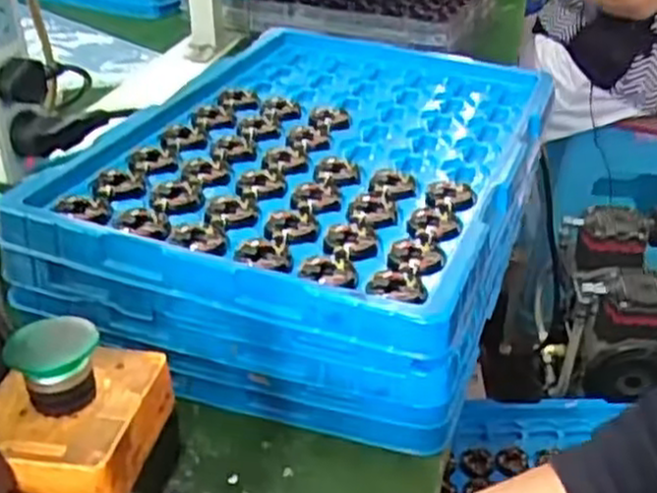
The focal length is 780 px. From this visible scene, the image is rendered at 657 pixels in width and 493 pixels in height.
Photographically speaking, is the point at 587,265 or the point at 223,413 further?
the point at 587,265

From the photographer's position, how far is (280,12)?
1028 millimetres

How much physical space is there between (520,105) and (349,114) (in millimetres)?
147

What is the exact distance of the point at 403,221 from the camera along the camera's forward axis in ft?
1.577

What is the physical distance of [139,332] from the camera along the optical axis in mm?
455

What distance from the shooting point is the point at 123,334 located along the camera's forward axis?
46.1 centimetres

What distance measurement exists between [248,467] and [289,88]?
354 millimetres

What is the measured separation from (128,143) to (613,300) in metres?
0.593

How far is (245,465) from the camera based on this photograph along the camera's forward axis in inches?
16.70

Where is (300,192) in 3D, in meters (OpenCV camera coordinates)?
(-0.018, -0.035, 0.501)

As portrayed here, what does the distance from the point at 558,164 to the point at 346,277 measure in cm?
114.2

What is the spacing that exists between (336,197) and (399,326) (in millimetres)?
141

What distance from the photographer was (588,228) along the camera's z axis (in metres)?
1.004

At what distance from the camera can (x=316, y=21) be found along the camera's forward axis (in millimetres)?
999

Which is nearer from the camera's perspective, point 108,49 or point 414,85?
point 414,85

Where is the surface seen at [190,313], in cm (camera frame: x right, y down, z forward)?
(-7.4, 3.6, 43.3)

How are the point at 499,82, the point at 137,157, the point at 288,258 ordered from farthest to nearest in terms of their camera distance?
the point at 499,82
the point at 137,157
the point at 288,258

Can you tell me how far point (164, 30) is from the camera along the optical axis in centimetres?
113.5

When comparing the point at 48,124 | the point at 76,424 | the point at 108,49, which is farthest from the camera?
the point at 108,49

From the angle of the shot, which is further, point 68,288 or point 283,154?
point 283,154

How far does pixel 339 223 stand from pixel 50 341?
178mm

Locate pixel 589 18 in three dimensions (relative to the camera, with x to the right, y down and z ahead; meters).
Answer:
(0.472, -0.413, 1.358)

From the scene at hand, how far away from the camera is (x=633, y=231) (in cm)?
99.4
